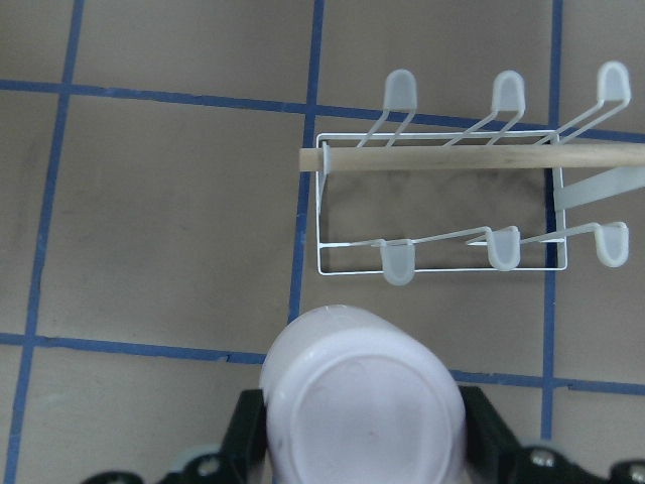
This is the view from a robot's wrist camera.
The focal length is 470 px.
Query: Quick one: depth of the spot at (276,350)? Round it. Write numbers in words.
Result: Seventeen centimetres.
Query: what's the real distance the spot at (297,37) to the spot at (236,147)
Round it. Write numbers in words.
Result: Twelve centimetres.
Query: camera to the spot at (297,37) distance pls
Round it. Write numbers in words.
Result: Forty-five centimetres.
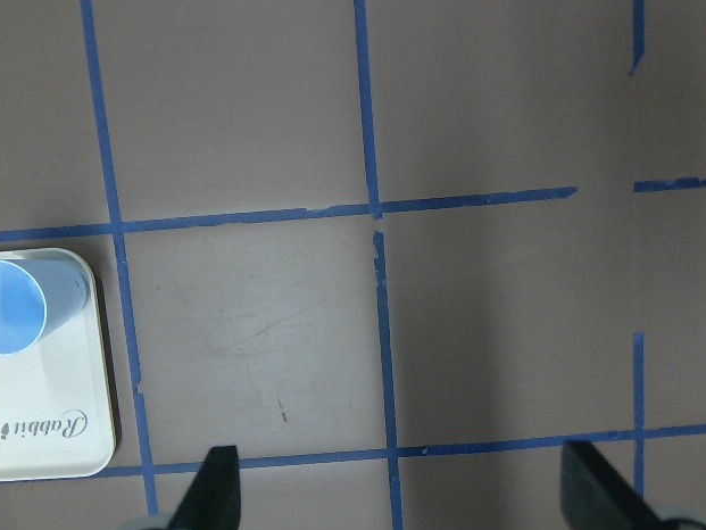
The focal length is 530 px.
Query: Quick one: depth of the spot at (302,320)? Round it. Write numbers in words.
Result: Fifty centimetres.
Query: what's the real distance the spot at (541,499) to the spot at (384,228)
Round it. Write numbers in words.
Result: Thirty-one centimetres.
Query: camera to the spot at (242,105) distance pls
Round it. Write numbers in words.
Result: Forty-seven centimetres.
